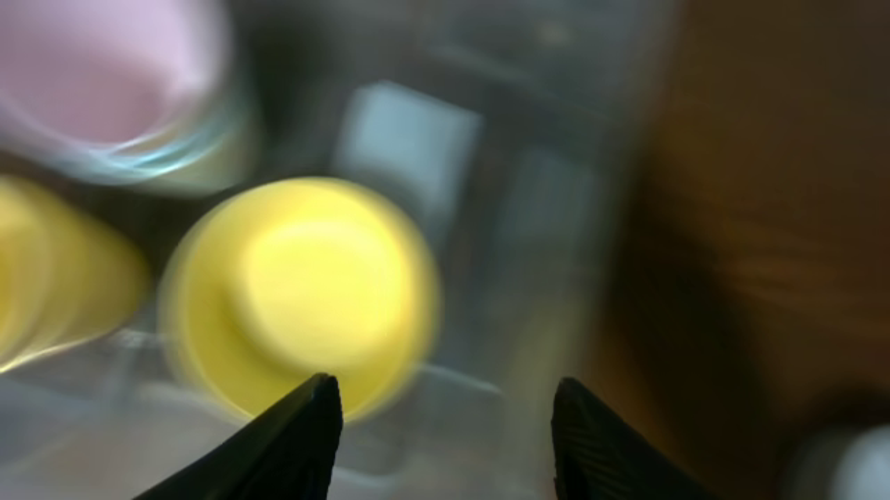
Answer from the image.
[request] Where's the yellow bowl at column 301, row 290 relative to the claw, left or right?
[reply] left
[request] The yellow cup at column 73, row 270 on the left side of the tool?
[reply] yep
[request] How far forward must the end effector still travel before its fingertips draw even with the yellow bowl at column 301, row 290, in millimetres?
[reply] 155 mm
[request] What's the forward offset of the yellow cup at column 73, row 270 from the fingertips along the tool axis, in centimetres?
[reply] 7 cm
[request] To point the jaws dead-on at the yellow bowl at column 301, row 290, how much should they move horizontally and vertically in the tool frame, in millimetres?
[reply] left by 82 mm, down by 60 mm
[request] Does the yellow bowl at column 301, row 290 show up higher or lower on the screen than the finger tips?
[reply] higher
